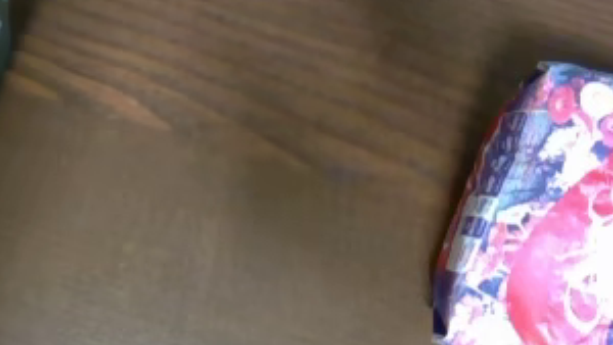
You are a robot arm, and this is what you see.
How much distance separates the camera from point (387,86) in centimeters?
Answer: Approximately 35.4 cm.
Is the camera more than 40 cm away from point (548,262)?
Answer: No.
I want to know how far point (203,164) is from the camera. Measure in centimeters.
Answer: Approximately 33.3 cm.
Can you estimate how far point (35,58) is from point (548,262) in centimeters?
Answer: Approximately 25.9 cm.
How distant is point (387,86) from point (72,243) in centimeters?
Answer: Approximately 17.8 cm.
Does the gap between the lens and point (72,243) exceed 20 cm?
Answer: Yes.
